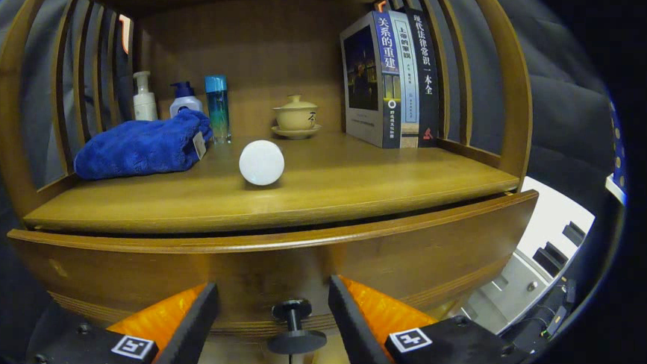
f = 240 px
depth of the surface at (407, 58)	30 cm
distance from camera to the surface at (437, 61)	31 cm
the surface at (355, 264) depth (from camera)	14 cm
more distant of the surface at (176, 108) / the surface at (369, 33)	the surface at (176, 108)
depth to the surface at (430, 98)	33 cm
